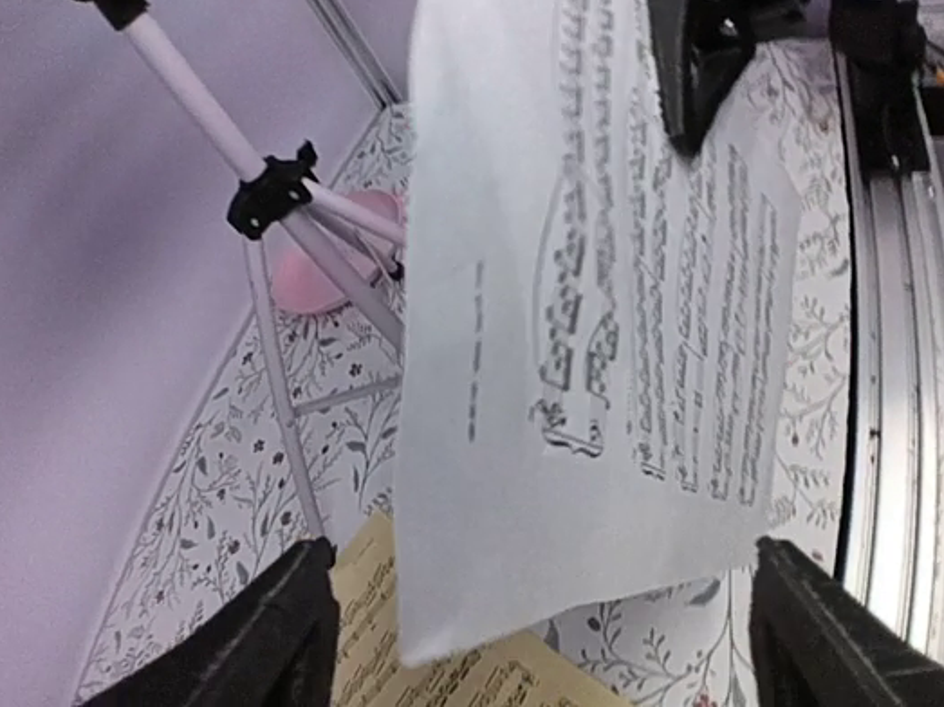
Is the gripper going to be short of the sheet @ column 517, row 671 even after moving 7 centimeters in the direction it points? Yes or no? yes
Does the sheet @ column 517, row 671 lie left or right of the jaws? left
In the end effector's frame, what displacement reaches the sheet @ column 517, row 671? 1.8 centimeters to the left, 32.5 centimeters down, 14.6 centimeters forward
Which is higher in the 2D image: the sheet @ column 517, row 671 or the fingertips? the fingertips
